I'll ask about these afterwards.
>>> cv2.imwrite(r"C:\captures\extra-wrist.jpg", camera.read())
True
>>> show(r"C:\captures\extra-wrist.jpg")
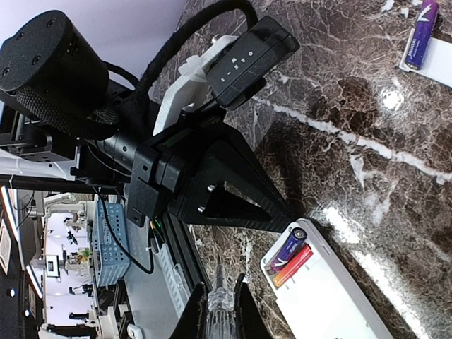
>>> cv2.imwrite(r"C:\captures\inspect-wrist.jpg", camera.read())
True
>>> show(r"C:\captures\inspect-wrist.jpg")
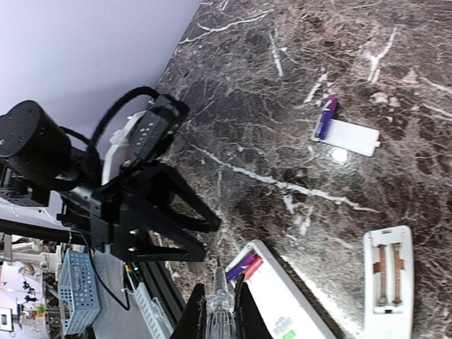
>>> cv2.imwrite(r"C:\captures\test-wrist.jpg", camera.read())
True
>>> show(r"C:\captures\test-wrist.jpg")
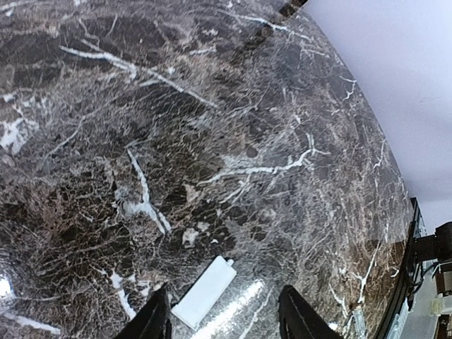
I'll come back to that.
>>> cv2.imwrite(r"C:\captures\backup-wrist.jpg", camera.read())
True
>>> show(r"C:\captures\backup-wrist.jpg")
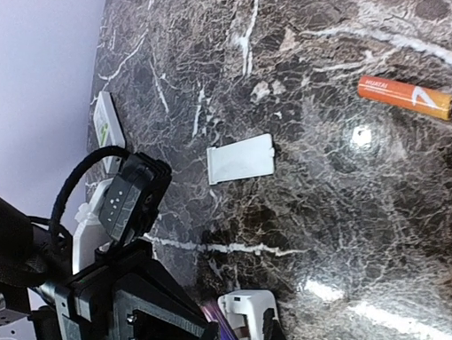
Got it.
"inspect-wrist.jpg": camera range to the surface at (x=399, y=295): 12 cm
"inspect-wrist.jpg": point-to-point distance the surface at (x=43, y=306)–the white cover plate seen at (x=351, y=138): 349 cm
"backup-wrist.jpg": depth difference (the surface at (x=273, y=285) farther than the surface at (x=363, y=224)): 4 cm
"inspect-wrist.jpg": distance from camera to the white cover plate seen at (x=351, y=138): 19 cm
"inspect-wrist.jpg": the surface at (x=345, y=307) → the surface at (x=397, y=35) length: 25 cm
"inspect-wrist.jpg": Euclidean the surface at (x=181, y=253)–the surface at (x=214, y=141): 18 cm
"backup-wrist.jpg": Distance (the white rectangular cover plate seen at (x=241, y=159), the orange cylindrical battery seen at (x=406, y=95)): 11 cm
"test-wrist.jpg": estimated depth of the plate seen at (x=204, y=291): 17 cm
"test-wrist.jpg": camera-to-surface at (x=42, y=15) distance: 16 cm
